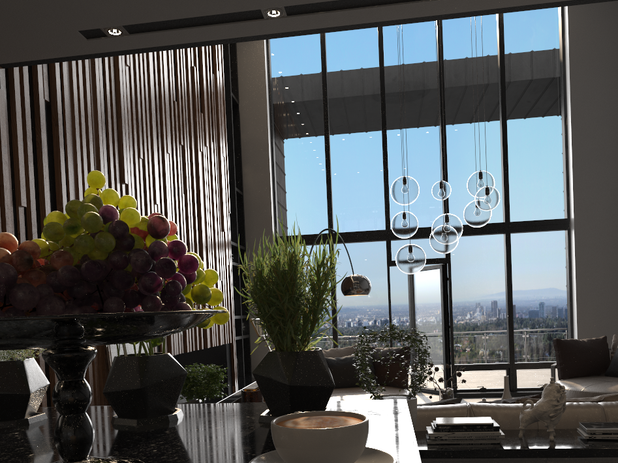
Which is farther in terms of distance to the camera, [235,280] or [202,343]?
[235,280]

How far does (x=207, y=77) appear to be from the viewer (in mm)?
6790

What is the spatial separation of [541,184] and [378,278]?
2708 mm

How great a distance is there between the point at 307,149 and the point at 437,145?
1.95 metres

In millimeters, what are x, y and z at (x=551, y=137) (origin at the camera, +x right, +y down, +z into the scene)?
(3500, -1319, 8605)

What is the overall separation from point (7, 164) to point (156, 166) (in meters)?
2.00

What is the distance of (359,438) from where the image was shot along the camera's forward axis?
53 cm

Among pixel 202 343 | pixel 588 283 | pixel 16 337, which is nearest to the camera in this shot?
pixel 16 337

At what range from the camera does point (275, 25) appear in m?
2.80

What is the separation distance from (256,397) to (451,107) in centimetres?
708

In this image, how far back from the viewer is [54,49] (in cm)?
292

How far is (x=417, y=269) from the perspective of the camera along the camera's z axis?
451 cm

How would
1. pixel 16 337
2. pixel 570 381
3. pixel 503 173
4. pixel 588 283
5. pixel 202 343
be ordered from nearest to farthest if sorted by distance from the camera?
1. pixel 16 337
2. pixel 202 343
3. pixel 570 381
4. pixel 588 283
5. pixel 503 173

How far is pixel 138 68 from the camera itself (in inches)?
190

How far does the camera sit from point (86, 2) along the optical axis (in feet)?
8.34

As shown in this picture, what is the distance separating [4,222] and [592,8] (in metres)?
8.34

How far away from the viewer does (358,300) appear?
8.65 meters

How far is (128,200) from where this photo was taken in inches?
28.2

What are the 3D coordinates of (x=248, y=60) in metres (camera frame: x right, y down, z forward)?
(-0.90, -2.50, 9.08)

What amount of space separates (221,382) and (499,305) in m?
4.28

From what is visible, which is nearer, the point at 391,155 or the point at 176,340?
the point at 176,340

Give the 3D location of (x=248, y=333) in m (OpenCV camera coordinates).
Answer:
(-0.92, 1.53, 8.49)
